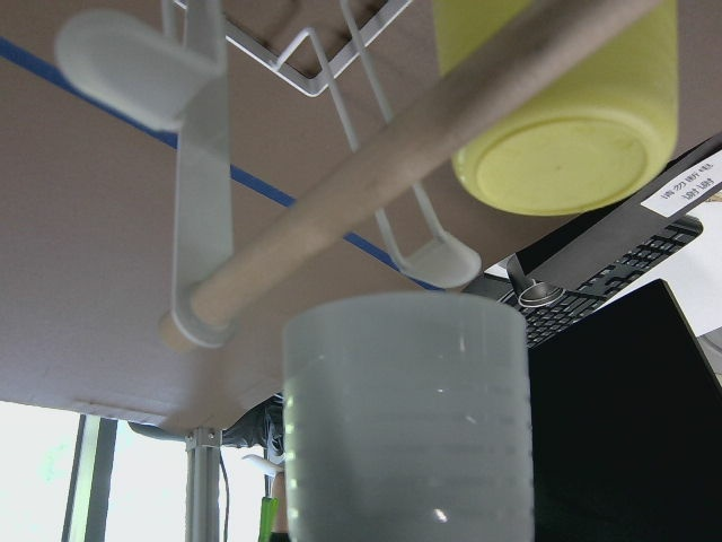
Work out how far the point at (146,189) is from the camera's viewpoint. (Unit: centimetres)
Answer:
Approximately 33.0 cm.
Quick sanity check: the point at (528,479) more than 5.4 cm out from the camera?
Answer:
Yes.
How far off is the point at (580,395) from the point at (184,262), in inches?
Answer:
Approximately 17.4 in.
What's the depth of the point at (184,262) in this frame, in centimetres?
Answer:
Approximately 15.0 cm.
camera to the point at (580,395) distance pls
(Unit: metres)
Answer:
Approximately 0.489 m.
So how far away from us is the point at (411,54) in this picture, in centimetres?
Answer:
Approximately 28.1 cm.
